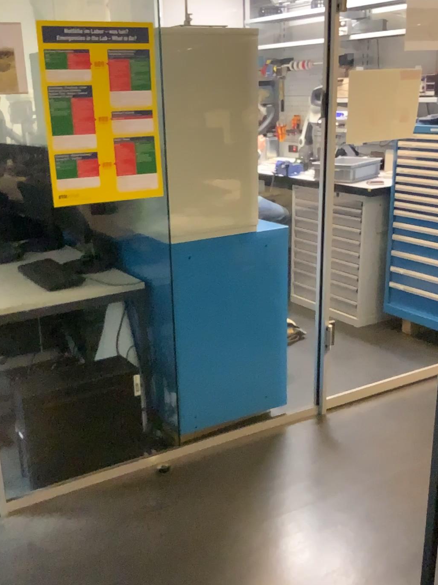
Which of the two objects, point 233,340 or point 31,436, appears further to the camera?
point 233,340

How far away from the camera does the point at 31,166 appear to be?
7.68 ft

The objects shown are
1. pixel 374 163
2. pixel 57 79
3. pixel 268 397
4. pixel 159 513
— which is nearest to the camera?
pixel 57 79

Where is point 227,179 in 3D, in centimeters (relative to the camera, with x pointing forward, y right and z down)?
(278, 3, -45)

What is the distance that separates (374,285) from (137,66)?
2455mm

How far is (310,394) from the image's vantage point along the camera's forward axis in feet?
11.3

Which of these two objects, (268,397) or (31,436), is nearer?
(31,436)

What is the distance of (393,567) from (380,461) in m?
0.67

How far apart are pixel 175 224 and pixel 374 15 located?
2.56 metres

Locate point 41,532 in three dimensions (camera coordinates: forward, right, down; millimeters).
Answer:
(2414, -637, 859)

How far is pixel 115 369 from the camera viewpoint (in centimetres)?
277

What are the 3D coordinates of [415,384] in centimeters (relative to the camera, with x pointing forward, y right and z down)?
(353, 101, 47)

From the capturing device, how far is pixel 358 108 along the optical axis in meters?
3.05

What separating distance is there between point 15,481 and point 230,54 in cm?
187

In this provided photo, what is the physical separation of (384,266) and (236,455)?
1941 millimetres

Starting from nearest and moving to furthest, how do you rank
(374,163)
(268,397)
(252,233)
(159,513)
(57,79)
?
(57,79)
(159,513)
(252,233)
(268,397)
(374,163)

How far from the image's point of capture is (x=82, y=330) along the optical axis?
4033 millimetres

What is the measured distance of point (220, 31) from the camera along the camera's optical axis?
2613 mm

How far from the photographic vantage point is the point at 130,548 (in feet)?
7.62

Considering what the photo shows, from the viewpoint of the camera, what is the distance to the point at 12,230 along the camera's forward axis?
3474mm

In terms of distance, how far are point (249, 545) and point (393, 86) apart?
2.07 m

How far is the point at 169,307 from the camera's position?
9.34ft
